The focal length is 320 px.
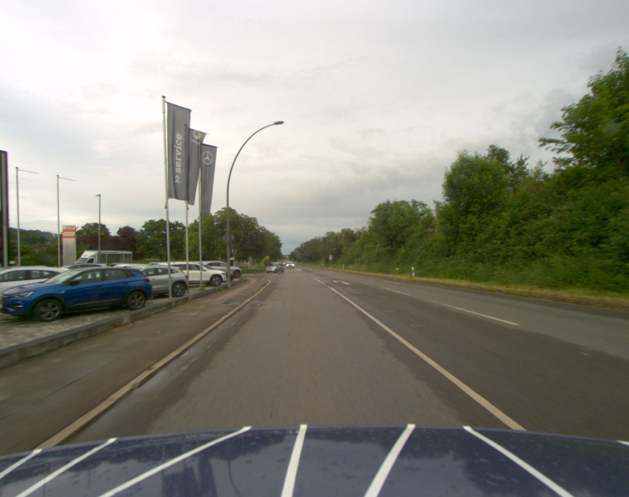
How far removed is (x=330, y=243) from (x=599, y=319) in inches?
2842

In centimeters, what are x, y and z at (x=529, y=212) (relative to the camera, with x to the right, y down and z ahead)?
(1151, -190, 1767)

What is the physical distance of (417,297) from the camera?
12.7m

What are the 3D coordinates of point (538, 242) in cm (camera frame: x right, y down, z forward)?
(1098, -26, 1611)

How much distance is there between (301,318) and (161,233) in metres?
66.1

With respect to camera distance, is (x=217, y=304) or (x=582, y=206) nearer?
(x=217, y=304)

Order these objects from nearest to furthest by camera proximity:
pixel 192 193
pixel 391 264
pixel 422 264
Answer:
pixel 192 193 → pixel 422 264 → pixel 391 264

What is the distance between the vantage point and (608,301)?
9677 millimetres

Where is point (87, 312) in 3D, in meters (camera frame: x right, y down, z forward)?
(-7.52, 2.12, 10.18)

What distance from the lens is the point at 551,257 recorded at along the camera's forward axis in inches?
568

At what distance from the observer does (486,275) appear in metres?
18.0

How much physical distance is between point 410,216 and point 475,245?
15573 millimetres

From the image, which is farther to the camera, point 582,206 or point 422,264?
point 422,264

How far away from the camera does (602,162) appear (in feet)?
49.8

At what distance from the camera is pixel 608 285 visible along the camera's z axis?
11.0m

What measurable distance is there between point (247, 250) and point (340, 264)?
2313 cm

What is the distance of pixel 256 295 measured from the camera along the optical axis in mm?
15722

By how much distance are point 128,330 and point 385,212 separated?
112 feet

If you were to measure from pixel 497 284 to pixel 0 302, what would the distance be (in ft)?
65.8

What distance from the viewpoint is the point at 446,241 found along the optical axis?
85.6 feet

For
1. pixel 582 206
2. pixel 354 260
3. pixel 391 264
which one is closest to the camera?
pixel 582 206

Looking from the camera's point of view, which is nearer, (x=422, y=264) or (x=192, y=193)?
(x=192, y=193)

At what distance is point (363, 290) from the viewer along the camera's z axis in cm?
1612
